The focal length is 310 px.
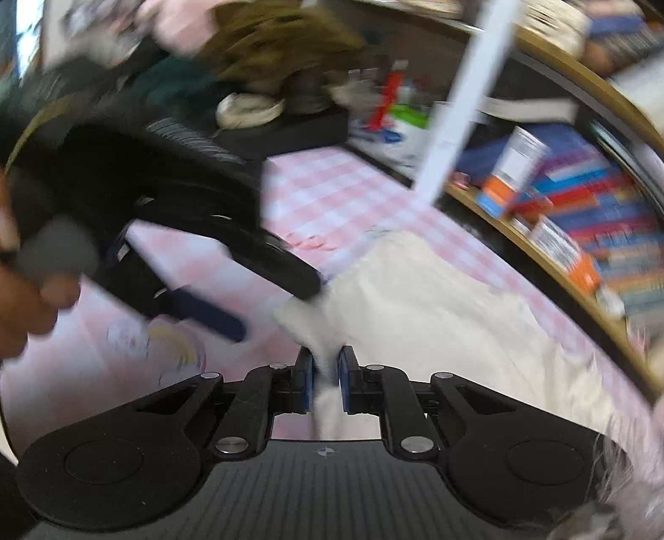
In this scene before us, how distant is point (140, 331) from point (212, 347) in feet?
0.197

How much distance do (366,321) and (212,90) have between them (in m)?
0.414

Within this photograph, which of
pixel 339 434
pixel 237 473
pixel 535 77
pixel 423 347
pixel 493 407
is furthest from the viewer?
pixel 535 77

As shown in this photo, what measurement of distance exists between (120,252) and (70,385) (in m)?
0.121

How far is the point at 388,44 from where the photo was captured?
24.79 inches

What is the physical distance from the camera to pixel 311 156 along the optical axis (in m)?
0.490

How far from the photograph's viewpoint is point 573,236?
16.22 inches

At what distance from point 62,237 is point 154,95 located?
41.5 cm

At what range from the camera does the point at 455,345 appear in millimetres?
285

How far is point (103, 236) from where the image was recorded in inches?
4.37

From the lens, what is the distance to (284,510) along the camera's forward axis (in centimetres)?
3.9

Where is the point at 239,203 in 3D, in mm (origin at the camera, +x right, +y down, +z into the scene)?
(-33, -24, 106)

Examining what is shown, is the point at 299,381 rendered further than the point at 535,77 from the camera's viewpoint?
No

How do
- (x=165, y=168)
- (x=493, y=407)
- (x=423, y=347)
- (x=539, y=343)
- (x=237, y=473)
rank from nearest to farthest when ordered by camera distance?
1. (x=237, y=473)
2. (x=493, y=407)
3. (x=165, y=168)
4. (x=423, y=347)
5. (x=539, y=343)

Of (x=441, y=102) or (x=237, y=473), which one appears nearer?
(x=237, y=473)

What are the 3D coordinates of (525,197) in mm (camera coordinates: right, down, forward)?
(323, -123, 446)

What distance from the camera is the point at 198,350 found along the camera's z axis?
0.212 metres

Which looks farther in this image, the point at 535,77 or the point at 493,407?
the point at 535,77

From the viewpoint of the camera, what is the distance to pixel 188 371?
198 mm

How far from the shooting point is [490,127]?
1.492 ft

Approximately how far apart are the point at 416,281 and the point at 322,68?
1.220ft

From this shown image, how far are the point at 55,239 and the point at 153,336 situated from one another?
13.2 centimetres

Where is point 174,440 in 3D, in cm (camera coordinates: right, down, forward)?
(-3.2, 3.5, 5.2)
